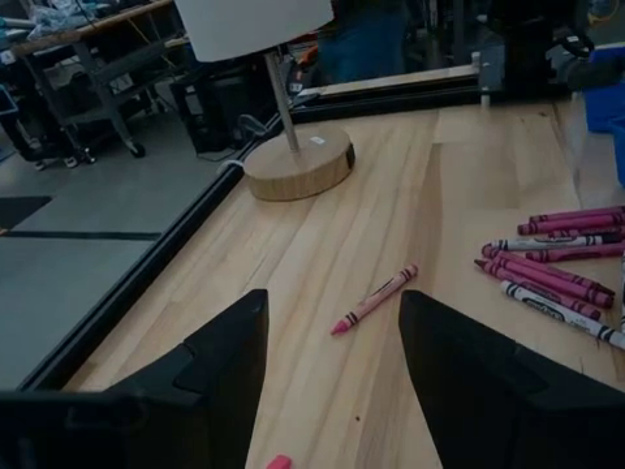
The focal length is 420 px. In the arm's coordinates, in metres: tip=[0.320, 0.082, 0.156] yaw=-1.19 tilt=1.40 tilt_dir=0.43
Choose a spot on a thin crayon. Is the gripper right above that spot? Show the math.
Thin crayon: at (373, 300)
Where the gripper would land: below the image
Gap right in the image ≈ 0.012 m
Gap up in the image ≈ 0.173 m
Image right, in the arm's axes = (cos(yaw), sin(yaw)) = (cos(-1.19), sin(-1.19)) = (0.372, -0.928)
Image up, in the arm's axes = (-sin(yaw), cos(yaw)) = (0.928, 0.372)
Move = gap right × image right + gap up × image up = 0.012 × (0.372, -0.928) + 0.173 × (0.928, 0.372) = (0.165, 0.053) m
Goal = tip + move = (0.320, 0.082) + (0.165, 0.053) = (0.485, 0.135) m
Length of the move = √(0.165² + 0.053²) = 0.173 m
Lined up (within 0.02 m)? 0.173 ≥ 0.02, so no
